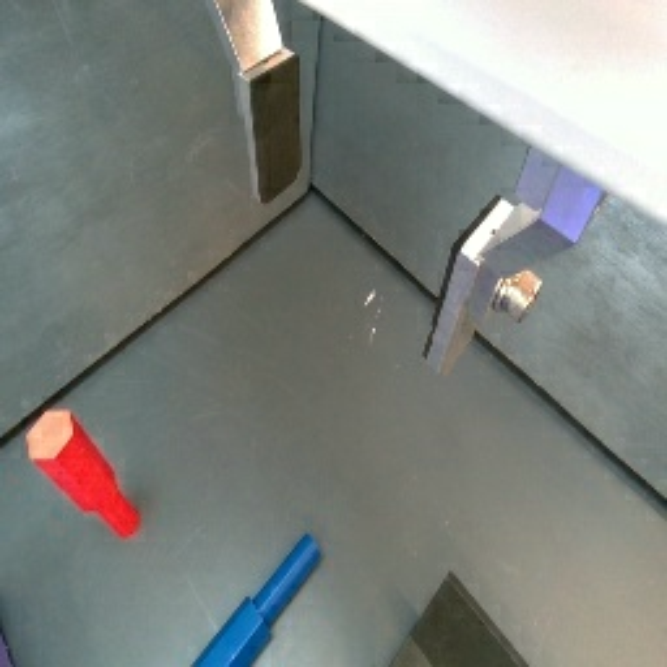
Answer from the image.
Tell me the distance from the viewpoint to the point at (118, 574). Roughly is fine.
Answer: ~10 in
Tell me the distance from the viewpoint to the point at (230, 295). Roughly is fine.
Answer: ~15 in
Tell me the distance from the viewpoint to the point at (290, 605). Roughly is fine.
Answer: ~10 in
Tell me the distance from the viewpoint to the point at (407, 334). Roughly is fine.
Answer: ~14 in
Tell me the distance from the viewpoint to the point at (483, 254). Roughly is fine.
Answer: ~4 in
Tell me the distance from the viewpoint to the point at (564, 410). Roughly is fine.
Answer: ~12 in
